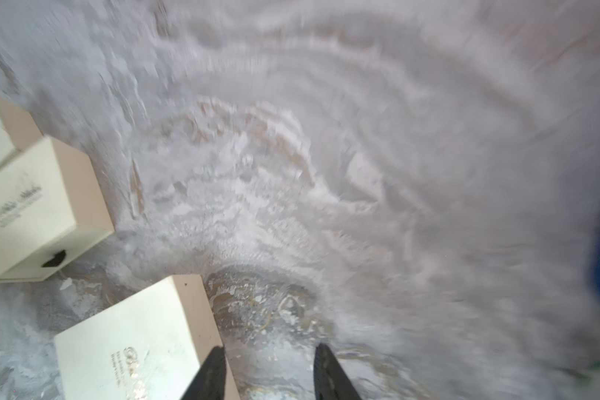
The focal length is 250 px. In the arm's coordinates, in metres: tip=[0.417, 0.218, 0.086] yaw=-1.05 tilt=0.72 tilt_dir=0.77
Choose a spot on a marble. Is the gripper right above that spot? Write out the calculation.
Marble: at (358, 158)
Where the gripper would land: (296, 327)
Offset right in the image ≈ 0.047 m
Offset up in the image ≈ 0.109 m
Image right, in the arm's axes = (cos(yaw), sin(yaw)) = (cos(-1.05), sin(-1.05)) = (0.498, -0.867)
Image up, in the arm's axes = (-sin(yaw), cos(yaw)) = (0.867, 0.498)
Move = offset right * image right + offset up * image up = 0.047 * (0.498, -0.867) + 0.109 * (0.867, 0.498) = (0.118, 0.014) m
New position = tip + move = (0.417, 0.218) + (0.118, 0.014) = (0.535, 0.232) m
Length of the move = sqrt(0.118^2 + 0.014^2) = 0.119 m
Lined up (within 0.02 m)? 0.119 >= 0.02, so no
